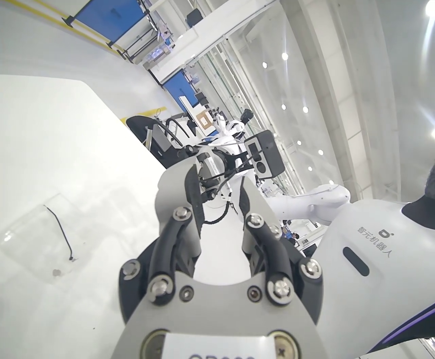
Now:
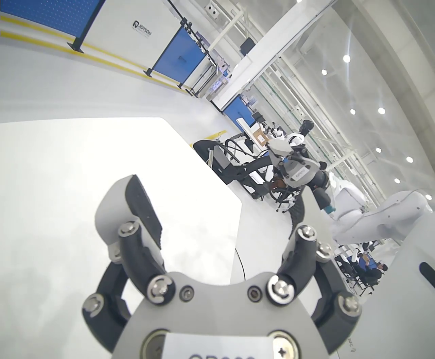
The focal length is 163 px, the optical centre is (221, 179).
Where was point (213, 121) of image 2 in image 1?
[151, 94]
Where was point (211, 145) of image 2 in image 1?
[150, 123]
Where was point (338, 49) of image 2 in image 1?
[278, 45]
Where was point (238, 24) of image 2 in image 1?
out of view
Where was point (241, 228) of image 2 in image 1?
hidden
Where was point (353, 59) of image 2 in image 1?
[289, 58]
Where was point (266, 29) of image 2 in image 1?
[215, 5]
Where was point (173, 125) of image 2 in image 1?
[99, 92]
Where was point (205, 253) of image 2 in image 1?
hidden
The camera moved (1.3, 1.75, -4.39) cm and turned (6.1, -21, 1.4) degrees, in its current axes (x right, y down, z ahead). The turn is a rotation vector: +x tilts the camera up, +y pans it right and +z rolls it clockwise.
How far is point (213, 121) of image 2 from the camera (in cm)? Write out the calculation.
In image 1: (151, 94)
Lens distortion: small
Without the rotation = (151, 94) rotated by (-6.1, 21, -1.4) degrees = (215, 122)
Parallax in x = 215 − 213 = 2 px, too small to triangulate
Depth ≈ 450.6 cm
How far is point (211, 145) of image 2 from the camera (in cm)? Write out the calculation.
In image 1: (150, 123)
Lens distortion: small
Without the rotation = (150, 123) rotated by (-6.1, 21, -1.4) degrees = (214, 147)
Parallax in x = 214 − 211 = 3 px, too small to triangulate
Depth ≈ 127.0 cm
